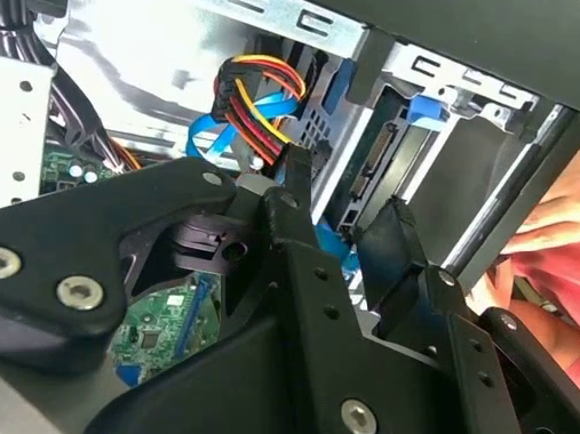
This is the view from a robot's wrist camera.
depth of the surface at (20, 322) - 6.0 centimetres
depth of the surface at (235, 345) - 7.4 centimetres
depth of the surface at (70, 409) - 6.2 centimetres
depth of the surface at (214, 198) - 10.6 centimetres
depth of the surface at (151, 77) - 30.2 centimetres
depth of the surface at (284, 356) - 7.6 centimetres
